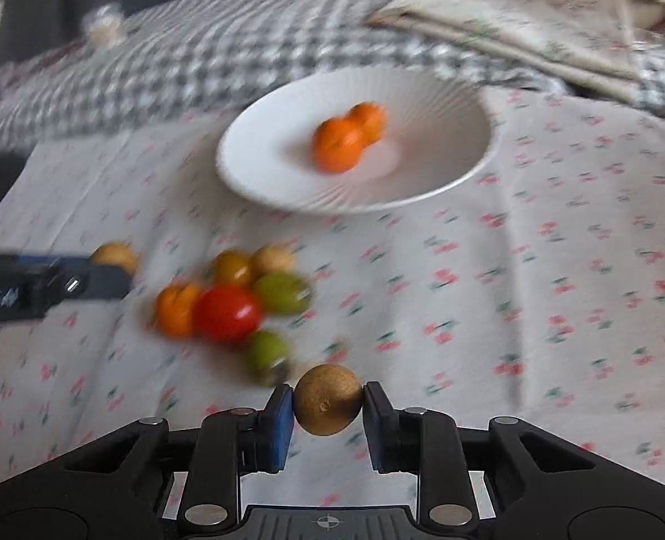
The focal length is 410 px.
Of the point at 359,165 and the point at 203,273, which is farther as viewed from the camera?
the point at 359,165

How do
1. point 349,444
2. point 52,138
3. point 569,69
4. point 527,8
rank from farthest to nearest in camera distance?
1. point 52,138
2. point 527,8
3. point 569,69
4. point 349,444

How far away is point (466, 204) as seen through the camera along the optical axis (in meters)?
0.292

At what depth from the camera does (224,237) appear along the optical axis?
305 millimetres

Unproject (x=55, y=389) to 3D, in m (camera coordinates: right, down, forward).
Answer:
(-0.196, 0.082, 0.239)

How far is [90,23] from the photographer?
0.542m

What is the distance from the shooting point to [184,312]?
9.44 inches

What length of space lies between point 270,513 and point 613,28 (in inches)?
22.54

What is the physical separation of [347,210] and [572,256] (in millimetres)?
153

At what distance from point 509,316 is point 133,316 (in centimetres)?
24.7

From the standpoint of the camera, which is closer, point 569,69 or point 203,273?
point 203,273

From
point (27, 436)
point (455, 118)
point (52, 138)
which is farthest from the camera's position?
point (52, 138)

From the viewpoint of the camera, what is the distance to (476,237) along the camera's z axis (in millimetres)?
271

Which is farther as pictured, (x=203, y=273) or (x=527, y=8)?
(x=527, y=8)

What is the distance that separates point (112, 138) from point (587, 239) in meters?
0.522

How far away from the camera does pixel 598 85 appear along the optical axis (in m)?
0.334

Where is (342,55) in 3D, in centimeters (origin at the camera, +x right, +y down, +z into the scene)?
(1.1, -22.9, 40.5)

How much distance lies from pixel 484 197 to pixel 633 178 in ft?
0.447

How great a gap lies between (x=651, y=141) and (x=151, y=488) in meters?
0.424

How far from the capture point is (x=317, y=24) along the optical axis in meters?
0.445

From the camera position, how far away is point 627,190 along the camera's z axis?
26.7 cm

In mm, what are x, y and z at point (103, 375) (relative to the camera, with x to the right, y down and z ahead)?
(-152, 68, 241)

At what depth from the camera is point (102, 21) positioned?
54.7 centimetres
